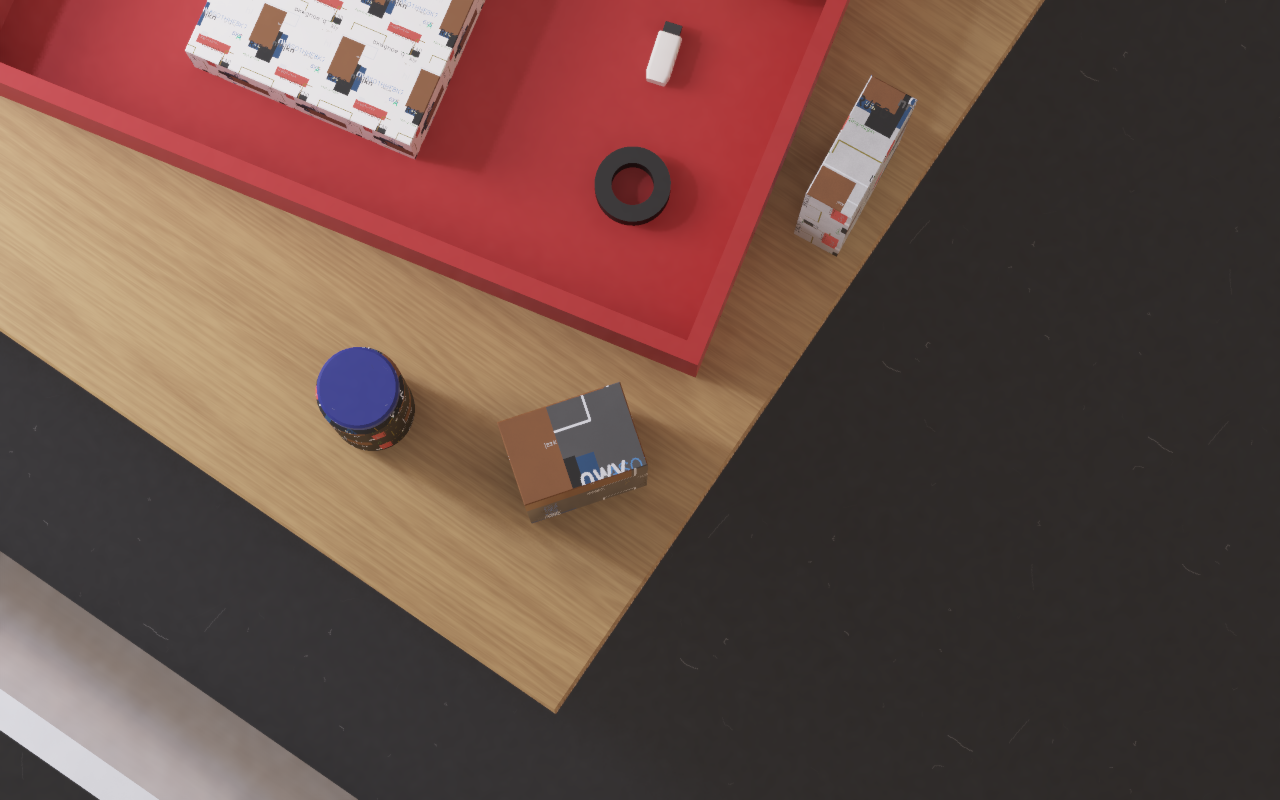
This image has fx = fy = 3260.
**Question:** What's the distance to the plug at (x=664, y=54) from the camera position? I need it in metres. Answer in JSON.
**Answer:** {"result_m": 2.45}

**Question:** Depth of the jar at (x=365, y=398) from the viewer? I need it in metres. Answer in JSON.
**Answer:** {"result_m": 2.29}

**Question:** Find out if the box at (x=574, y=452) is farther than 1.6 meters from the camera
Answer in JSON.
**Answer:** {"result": true}

